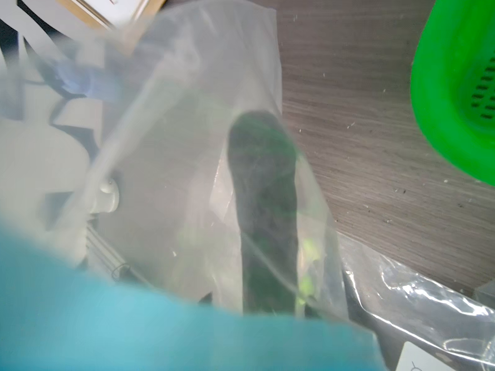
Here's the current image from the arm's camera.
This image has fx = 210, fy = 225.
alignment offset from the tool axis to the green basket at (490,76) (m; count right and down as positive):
0.184, -0.087
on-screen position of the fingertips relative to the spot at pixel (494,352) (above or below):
above
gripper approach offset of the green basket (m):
0.127
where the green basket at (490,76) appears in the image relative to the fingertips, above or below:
above
